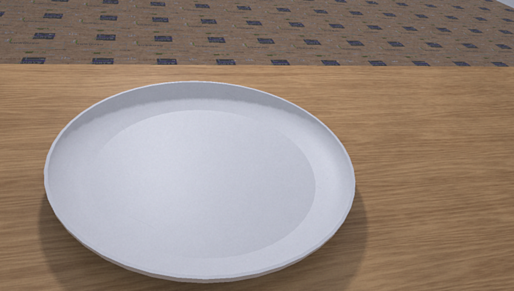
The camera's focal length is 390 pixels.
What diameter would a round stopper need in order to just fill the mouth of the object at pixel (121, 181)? 0.25 m
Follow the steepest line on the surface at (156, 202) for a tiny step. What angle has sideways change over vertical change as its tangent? 90°
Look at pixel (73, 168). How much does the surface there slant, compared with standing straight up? 68°
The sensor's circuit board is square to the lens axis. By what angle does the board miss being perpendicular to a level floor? 36°
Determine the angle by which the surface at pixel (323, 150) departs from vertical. 62°
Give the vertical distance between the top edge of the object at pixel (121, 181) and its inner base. 0.02 m
